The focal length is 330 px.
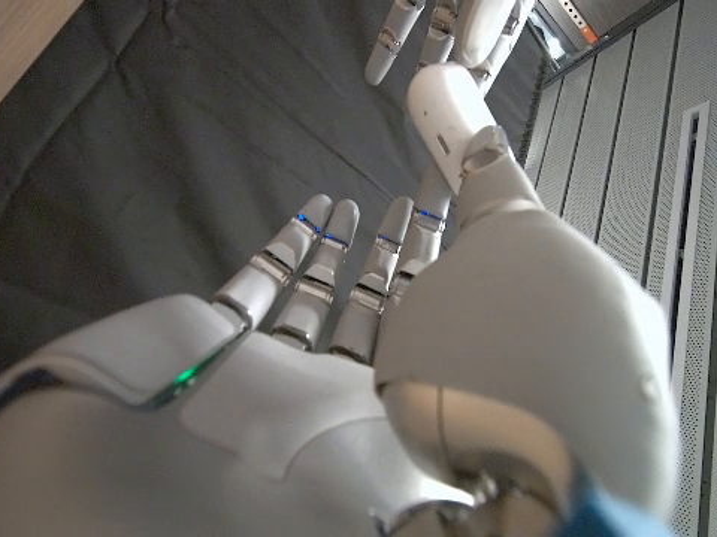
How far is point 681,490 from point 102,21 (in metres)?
1.555

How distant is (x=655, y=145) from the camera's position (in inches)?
52.65

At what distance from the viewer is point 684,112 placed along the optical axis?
4.184 ft

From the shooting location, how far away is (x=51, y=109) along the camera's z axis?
40.8cm

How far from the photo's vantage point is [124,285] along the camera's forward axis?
42.4 cm

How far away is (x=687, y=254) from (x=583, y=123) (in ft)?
3.009

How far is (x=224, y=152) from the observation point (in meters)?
0.502

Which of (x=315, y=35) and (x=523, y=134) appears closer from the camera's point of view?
(x=315, y=35)

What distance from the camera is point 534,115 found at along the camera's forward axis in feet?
3.088

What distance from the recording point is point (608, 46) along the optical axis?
1742mm

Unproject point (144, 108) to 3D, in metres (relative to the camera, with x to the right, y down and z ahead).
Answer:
(-0.283, -0.195, 0.457)

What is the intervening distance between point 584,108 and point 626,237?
815 millimetres

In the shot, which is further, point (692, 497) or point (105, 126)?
point (692, 497)

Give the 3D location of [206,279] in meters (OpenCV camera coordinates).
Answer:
(-0.210, 0.015, 0.470)

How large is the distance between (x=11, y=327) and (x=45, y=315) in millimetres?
30

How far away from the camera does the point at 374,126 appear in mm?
655

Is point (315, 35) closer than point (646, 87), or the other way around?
point (315, 35)

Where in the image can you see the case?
[444, 109]
